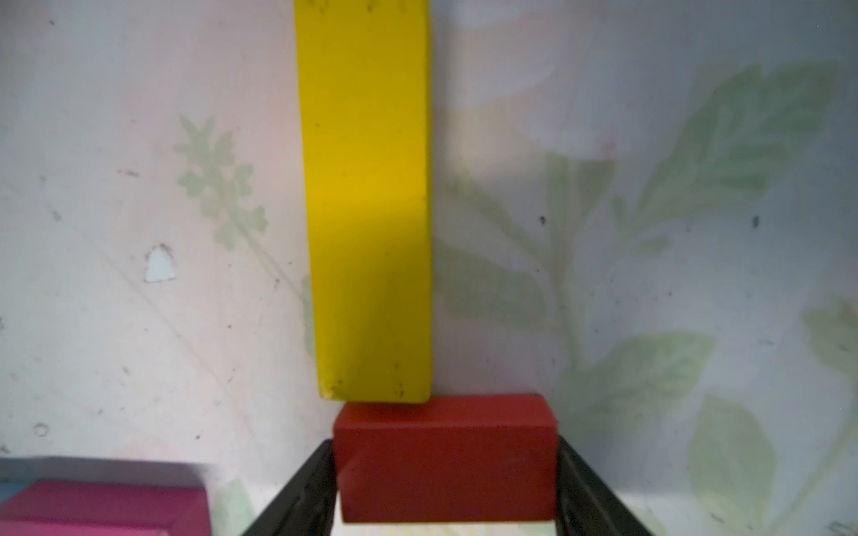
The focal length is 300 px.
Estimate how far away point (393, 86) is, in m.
0.068
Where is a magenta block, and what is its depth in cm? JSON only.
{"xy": [102, 504], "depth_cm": 9.8}
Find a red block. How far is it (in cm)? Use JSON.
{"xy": [445, 469], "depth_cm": 7.8}
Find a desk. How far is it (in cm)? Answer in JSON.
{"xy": [138, 140], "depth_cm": 8.6}
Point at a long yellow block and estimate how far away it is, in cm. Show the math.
Location: (366, 200)
Endpoints: (306, 202), (430, 200)
Apparent span = √((430 - 306)² + (202 - 200)²) = 124 px
Real span ≈ 3.0 cm
Depth = focal length × real span / apparent span = 300 × 3.0 / 124 = 7.3 cm
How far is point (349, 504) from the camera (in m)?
0.080
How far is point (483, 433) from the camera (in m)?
0.077
